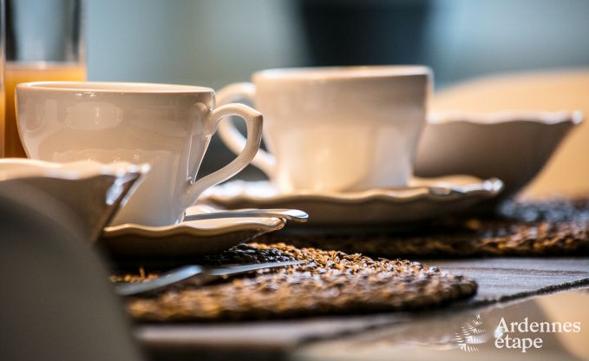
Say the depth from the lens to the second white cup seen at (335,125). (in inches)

Depth: 30.0 in.

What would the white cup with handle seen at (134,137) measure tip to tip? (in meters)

It comes to about 0.102 m.

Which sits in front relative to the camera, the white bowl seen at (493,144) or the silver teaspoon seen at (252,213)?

the silver teaspoon

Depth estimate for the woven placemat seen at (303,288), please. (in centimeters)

I'd estimate 52.8 cm.

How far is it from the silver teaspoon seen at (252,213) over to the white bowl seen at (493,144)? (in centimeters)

Somewhere around 25.8 cm.

